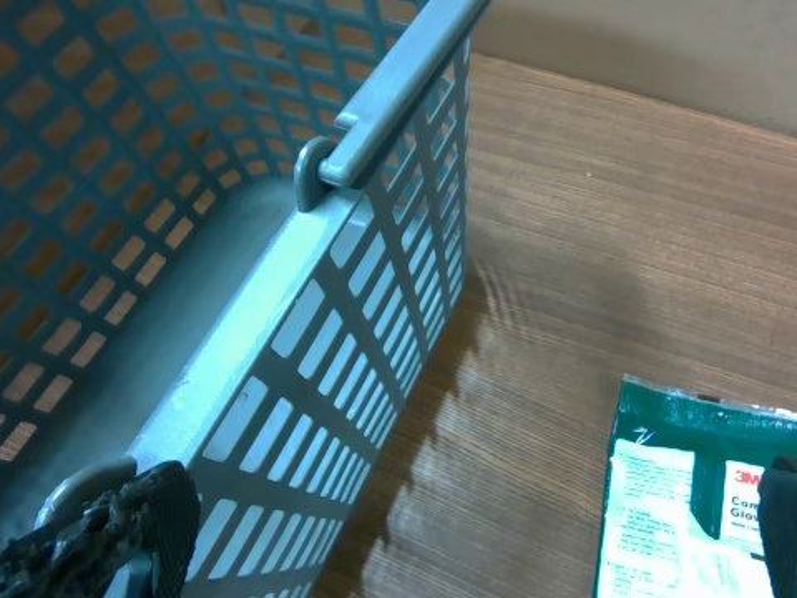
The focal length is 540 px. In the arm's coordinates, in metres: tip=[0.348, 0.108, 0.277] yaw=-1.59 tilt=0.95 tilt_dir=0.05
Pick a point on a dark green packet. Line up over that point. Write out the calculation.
Dark green packet: at (723, 437)
Where the gripper would land: (519, 562)
Offset right in the picture ~ 0.142 m
Offset up in the picture ~ 0.077 m
Picture right, in the arm's axes = (cos(yaw), sin(yaw)) = (cos(-1.59), sin(-1.59)) = (-0.019, -1.000)
Picture up, in the arm's axes = (-sin(yaw), cos(yaw)) = (1.000, -0.019)
Move = offset right * picture right + offset up * picture up = 0.142 * (-0.019, -1.000) + 0.077 * (1.000, -0.019) = (0.074, -0.143) m
New position = tip + move = (0.348, 0.108) + (0.074, -0.143) = (0.422, -0.035) m
Length of the move = sqrt(0.074**2 + (-0.143)**2) = 0.161 m
Lined up already (within 0.02 m)? 0.161 >= 0.02, so no
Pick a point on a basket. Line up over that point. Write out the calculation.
Basket: at (206, 155)
Where the gripper would land: (519, 562)
Offset right in the picture ~ -0.241 m
Offset up in the picture ~ 0.289 m
Picture right, in the arm's axes = (cos(yaw), sin(yaw)) = (cos(-1.59), sin(-1.59)) = (-0.019, -1.000)
Picture up, in the arm's axes = (-sin(yaw), cos(yaw)) = (1.000, -0.019)
Move = offset right * picture right + offset up * picture up = -0.241 * (-0.019, -1.000) + 0.289 * (1.000, -0.019) = (0.294, 0.236) m
New position = tip + move = (0.348, 0.108) + (0.294, 0.236) = (0.642, 0.344) m
Length of the move = sqrt(0.294**2 + 0.236**2) = 0.377 m
Lined up already (within 0.02 m)? 0.377 >= 0.02, so no
